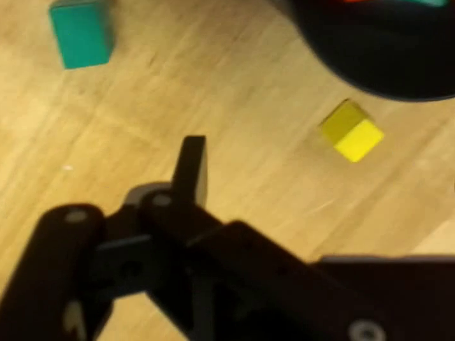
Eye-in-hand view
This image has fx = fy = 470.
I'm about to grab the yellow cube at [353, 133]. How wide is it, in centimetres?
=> 3.7
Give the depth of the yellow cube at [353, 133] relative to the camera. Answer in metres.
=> 0.310
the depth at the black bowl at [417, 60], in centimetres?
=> 26.4
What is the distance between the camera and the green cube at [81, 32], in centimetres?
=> 23.8
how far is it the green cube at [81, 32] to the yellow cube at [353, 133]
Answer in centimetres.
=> 17.9
